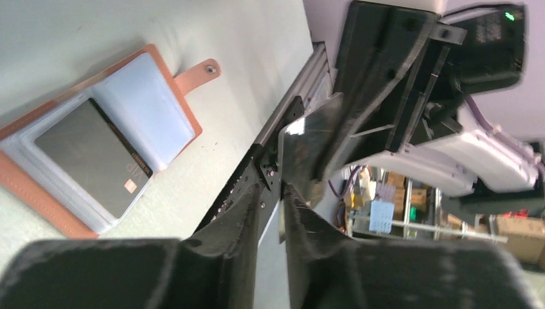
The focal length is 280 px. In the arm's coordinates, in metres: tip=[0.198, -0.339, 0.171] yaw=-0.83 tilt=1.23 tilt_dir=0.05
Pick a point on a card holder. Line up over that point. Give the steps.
Card holder: at (36, 181)
Going straight down, the gripper lands at: (111, 172)
Gap right in the picture ≈ -0.047 m
Gap up in the picture ≈ -0.002 m
Picture right, in the arm's axes = (cos(yaw), sin(yaw)) = (cos(-0.83), sin(-0.83)) = (0.675, -0.738)
Picture up, in the arm's axes = (-sin(yaw), cos(yaw)) = (0.738, 0.675)
Move = gap right × picture right + gap up × picture up = -0.047 × (0.675, -0.738) + (-0.002) × (0.738, 0.675) = (-0.033, 0.033) m
Goal = tip + move = (0.198, -0.339) + (-0.033, 0.033) = (0.165, -0.306) m
Length of the move = √((-0.033)² + 0.033²) = 0.047 m
Lined up to begin with (within 0.02 m)? 0.047 ≥ 0.02, so no
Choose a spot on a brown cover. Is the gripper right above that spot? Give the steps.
Brown cover: at (16, 179)
Going straight down, the gripper lands at: (111, 172)
Gap right in the picture ≈ -0.056 m
Gap up in the picture ≈ 0.001 m
Picture right, in the arm's axes = (cos(yaw), sin(yaw)) = (cos(-0.83), sin(-0.83)) = (0.675, -0.738)
Picture up, in the arm's axes = (-sin(yaw), cos(yaw)) = (0.738, 0.675)
Move = gap right × picture right + gap up × picture up = -0.056 × (0.675, -0.738) + 0.001 × (0.738, 0.675) = (-0.037, 0.042) m
Goal = tip + move = (0.198, -0.339) + (-0.037, 0.042) = (0.161, -0.297) m
Length of the move = √((-0.037)² + 0.042²) = 0.056 m
Lined up (within 0.02 m)? 0.056 ≥ 0.02, so no
